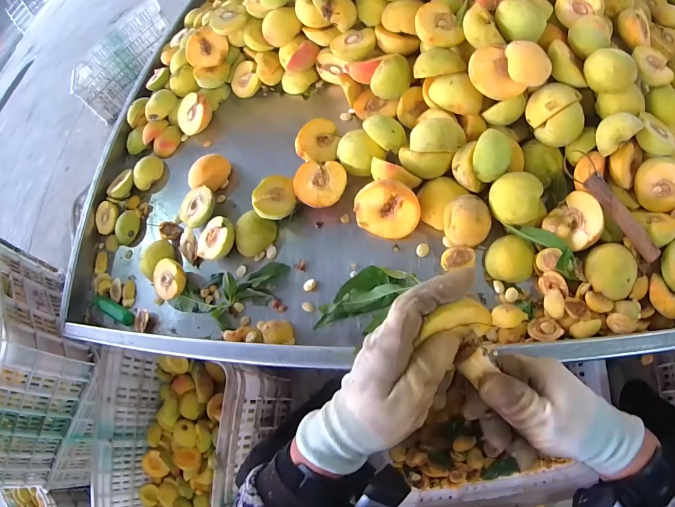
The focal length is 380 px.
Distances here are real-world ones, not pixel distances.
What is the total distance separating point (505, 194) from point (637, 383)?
1.392 ft

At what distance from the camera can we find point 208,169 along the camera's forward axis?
523 mm

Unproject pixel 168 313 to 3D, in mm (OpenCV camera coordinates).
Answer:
(-245, 81, 503)

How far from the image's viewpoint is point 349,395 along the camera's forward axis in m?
0.24

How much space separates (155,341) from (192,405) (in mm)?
375

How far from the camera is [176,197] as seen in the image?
581mm

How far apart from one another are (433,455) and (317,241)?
39.6cm

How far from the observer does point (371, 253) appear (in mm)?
444

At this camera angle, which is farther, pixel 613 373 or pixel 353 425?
pixel 613 373

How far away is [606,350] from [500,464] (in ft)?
1.10

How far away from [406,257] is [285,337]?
16.7cm

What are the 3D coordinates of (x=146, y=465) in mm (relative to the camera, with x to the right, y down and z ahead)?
(-489, 486, 726)

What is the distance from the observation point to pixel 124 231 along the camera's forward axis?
0.56 m

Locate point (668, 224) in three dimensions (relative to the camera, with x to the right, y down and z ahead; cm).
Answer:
(35.5, -3.4, 29.8)

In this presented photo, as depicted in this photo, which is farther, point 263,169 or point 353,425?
point 263,169

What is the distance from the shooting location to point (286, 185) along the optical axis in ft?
1.55

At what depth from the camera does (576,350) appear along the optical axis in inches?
11.61

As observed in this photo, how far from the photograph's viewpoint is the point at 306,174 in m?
0.47

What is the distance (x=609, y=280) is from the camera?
310mm

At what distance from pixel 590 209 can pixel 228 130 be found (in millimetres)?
553
